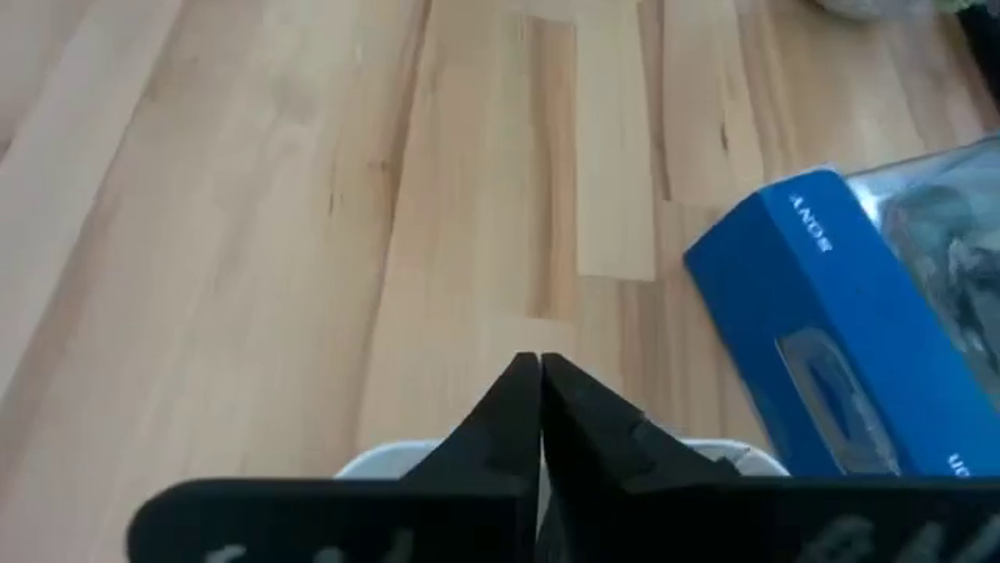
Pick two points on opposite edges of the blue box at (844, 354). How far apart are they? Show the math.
Physical span ≈ 7.8 cm
Edge pixels: (759, 408), (927, 302)
Span in pixels = sqrt((927 - 759)^2 + (408 - 302)^2) = 199 px
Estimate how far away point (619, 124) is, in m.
0.294
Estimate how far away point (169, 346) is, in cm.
22.0
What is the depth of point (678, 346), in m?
0.255
